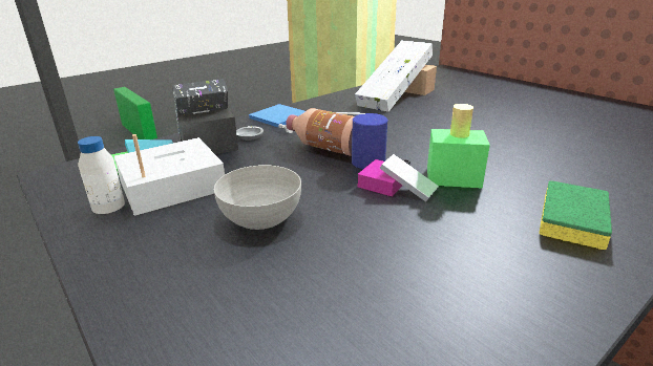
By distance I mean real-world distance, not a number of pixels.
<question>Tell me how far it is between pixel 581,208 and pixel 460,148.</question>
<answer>approx. 0.17 m</answer>
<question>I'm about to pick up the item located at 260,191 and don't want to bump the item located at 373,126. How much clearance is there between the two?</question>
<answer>approx. 0.15 m</answer>
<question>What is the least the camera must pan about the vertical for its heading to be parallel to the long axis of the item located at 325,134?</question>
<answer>approx. 56 deg</answer>
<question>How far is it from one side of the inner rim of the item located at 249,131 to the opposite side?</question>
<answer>approx. 0.05 m</answer>
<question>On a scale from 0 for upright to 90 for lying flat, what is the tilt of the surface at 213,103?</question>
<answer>approx. 32 deg</answer>
